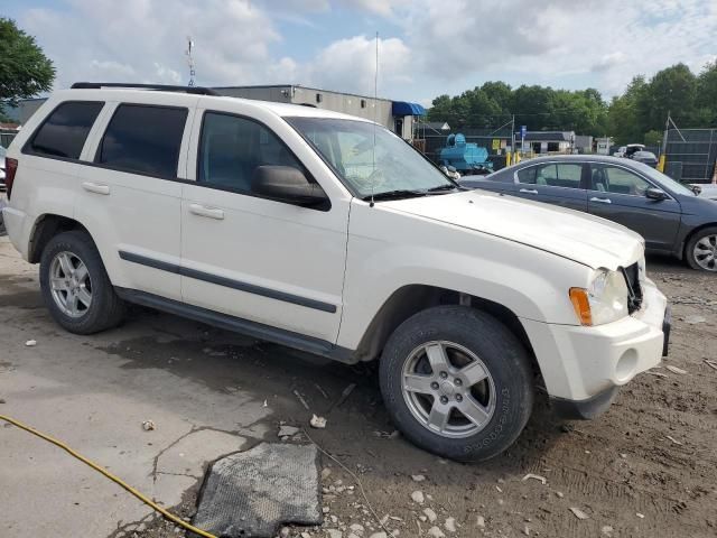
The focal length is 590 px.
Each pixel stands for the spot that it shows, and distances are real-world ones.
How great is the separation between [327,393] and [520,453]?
128 centimetres

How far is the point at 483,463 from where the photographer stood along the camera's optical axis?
3.20 meters

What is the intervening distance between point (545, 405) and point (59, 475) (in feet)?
9.35

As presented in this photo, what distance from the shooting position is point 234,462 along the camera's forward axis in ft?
9.97

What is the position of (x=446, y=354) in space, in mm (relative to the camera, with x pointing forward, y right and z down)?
(3148, 465, 454)

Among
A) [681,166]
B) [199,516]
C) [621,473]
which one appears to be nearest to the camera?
[199,516]

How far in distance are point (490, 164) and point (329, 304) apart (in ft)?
83.0

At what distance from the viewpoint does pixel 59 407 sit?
139 inches

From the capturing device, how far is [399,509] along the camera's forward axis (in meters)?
2.78

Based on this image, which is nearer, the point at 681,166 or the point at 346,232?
the point at 346,232

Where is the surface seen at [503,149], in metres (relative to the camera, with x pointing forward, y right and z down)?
(29.33, 7.15, -5.88)

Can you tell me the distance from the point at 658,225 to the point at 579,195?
1.11 m

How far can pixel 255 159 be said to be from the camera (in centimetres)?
375

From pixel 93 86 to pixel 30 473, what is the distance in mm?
3162

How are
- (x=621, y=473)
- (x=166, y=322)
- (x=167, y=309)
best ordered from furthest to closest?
(x=166, y=322) > (x=167, y=309) > (x=621, y=473)

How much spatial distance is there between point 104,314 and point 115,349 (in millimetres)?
290

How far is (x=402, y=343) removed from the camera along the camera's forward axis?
3219mm

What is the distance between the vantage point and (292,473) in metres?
2.97

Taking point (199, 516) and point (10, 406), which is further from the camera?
point (10, 406)

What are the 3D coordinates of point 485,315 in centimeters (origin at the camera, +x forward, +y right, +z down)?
(307, 66, 24)

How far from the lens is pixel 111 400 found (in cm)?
366

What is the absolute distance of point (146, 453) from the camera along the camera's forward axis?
3.09 meters

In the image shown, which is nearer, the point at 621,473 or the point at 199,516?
the point at 199,516
